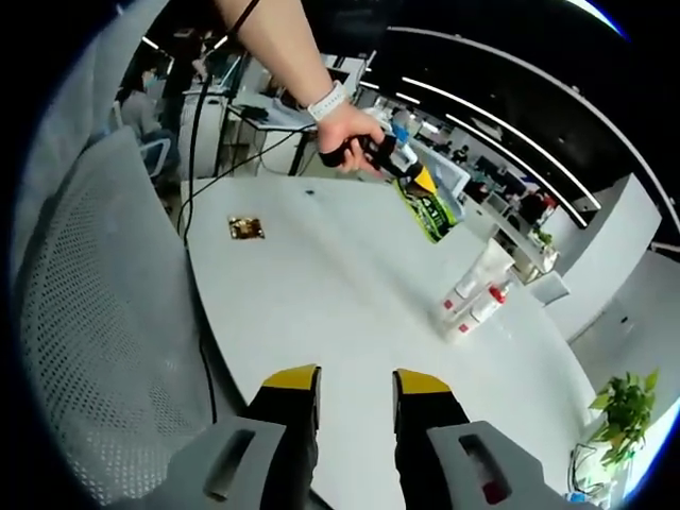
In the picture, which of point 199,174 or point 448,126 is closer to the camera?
point 199,174

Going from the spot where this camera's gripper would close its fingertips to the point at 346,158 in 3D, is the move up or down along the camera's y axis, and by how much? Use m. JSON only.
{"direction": "up", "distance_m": 0.210}

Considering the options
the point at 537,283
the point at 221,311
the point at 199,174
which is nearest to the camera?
the point at 221,311

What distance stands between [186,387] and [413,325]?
1.139 ft

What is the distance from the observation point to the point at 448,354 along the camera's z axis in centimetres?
35.4

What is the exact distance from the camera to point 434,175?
14.56 inches

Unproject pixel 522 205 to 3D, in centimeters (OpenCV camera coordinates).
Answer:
(339.8, -122.2, 348.2)

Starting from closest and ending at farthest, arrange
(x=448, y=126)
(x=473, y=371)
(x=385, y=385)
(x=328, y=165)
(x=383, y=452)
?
1. (x=383, y=452)
2. (x=385, y=385)
3. (x=328, y=165)
4. (x=473, y=371)
5. (x=448, y=126)

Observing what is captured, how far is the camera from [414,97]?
4.35m

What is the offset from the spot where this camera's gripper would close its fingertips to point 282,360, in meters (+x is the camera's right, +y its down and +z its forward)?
(-0.095, 0.055, 0.109)

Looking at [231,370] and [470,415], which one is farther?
[470,415]

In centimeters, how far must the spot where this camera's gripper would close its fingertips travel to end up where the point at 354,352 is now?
17.1

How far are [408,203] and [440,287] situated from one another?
0.810ft

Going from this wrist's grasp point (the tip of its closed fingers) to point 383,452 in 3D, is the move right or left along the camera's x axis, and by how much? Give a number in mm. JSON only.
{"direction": "right", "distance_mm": 23}

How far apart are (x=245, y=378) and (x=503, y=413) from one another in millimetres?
443

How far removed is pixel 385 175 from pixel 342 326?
0.24 m

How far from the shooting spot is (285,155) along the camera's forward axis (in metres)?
1.81

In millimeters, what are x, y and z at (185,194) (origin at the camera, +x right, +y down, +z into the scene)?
(-361, -153, 366)

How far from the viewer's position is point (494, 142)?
4.33m

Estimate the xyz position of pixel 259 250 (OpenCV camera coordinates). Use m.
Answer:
(-0.155, -0.026, 0.349)

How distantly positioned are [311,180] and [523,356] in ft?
2.64

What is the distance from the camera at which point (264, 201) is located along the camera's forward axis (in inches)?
18.05

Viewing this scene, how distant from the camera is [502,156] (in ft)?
14.39

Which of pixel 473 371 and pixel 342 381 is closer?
pixel 342 381

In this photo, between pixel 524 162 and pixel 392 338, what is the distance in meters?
6.32

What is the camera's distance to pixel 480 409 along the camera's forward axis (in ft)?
0.93

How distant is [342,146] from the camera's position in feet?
0.94
